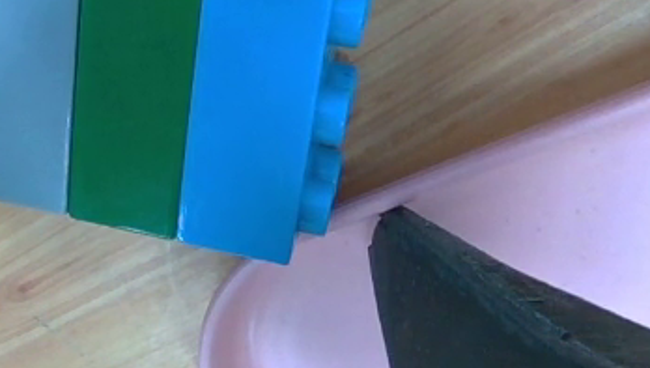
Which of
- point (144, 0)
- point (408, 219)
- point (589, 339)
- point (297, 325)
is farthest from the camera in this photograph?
point (297, 325)

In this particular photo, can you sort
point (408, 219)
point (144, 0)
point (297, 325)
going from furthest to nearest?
point (297, 325) → point (408, 219) → point (144, 0)

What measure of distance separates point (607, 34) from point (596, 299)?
1.90 inches

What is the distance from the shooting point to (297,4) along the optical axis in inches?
4.58

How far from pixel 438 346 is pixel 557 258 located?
0.143 feet

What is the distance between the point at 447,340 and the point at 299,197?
2.9 centimetres

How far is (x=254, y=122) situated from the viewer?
123mm

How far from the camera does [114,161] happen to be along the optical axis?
0.419 feet

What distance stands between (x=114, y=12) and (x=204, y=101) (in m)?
0.020

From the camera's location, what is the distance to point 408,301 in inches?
5.34

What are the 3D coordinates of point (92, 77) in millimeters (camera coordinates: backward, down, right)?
(-123, -17, -37)

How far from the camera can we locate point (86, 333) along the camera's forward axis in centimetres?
17.8

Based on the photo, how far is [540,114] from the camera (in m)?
0.151

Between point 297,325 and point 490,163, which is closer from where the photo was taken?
point 490,163

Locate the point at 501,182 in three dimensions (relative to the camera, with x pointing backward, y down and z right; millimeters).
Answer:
(-154, -1, 30)

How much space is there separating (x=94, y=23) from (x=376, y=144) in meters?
0.059

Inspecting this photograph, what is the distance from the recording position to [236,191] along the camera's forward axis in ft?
0.419

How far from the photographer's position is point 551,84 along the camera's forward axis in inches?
5.87

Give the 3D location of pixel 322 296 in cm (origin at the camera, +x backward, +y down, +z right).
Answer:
(-16.7, 2.2, -0.1)

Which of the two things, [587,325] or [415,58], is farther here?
[415,58]

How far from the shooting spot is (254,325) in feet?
0.562

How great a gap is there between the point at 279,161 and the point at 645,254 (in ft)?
0.234

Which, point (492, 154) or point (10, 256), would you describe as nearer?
point (492, 154)
